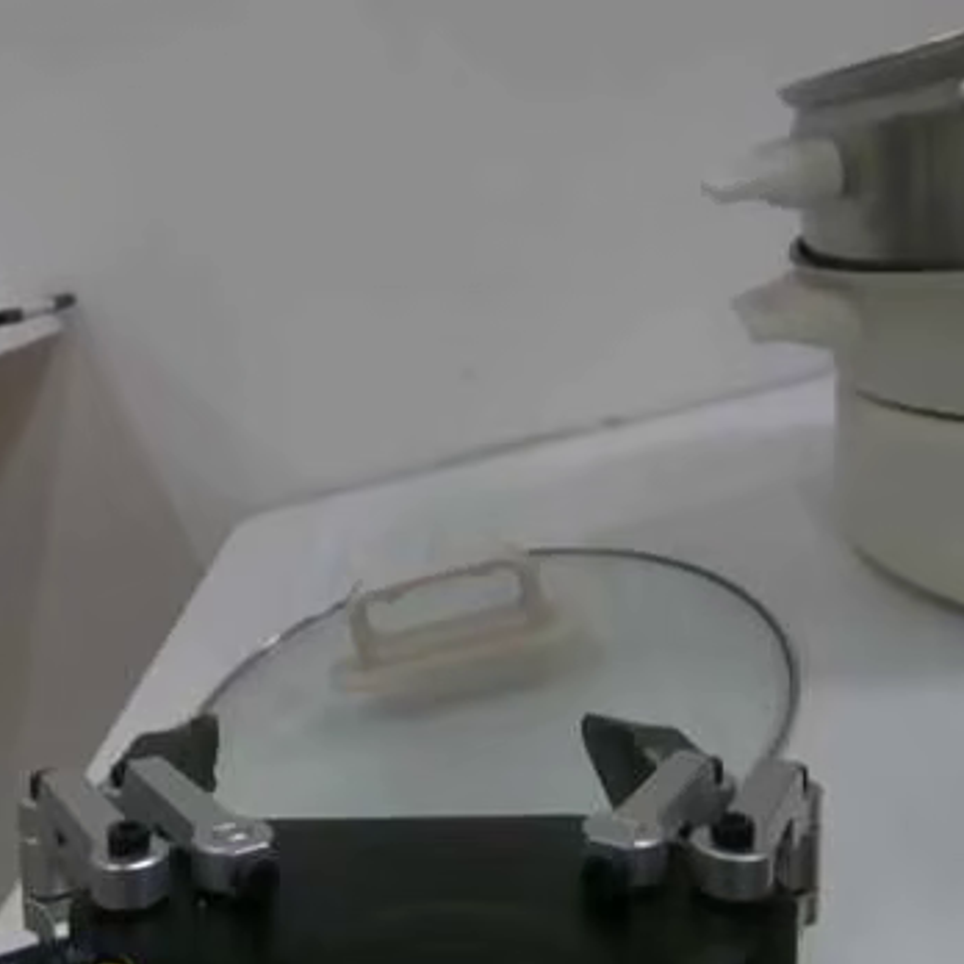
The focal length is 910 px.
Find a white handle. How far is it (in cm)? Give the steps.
Location: (785, 175)
Edge pixels: (716, 173), (843, 173)
Size in the image = 843 − 716 = 127 px
Real size ≈ 4.9 cm
Depth = focal length × real size / size in the image = 910 × 4.9 / 127 = 35.1 cm
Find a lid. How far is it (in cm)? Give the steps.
Location: (411, 702)
Edge pixels: (219, 686), (795, 677)
Size in the image = √((795 − 219)² + (686 − 677)²) = 576 px
Real size ≈ 28.5 cm
Depth = focal length × real size / size in the image = 910 × 28.5 / 576 = 45.0 cm
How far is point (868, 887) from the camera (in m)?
0.267
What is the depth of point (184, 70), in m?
0.689
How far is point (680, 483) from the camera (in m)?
0.584
